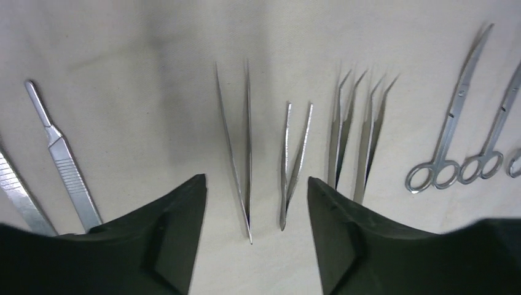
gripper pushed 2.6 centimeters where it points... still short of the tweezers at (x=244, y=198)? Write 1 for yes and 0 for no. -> 0
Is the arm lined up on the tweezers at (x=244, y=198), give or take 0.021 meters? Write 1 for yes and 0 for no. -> 0
